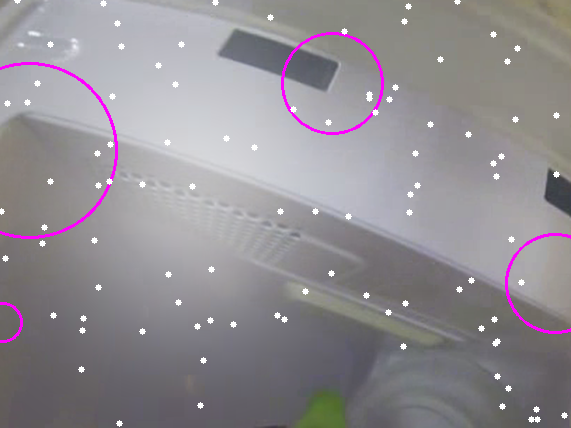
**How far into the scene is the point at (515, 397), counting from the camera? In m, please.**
around 0.136 metres

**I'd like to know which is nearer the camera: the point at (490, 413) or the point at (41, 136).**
the point at (41, 136)

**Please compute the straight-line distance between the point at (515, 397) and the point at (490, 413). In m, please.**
around 0.013 metres

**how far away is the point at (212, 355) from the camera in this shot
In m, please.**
around 0.254 metres

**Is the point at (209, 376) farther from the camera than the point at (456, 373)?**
yes

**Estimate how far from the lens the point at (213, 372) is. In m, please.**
around 0.252 metres

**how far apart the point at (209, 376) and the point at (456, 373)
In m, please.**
around 0.147 metres

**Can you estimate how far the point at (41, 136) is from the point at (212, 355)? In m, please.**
around 0.202 metres

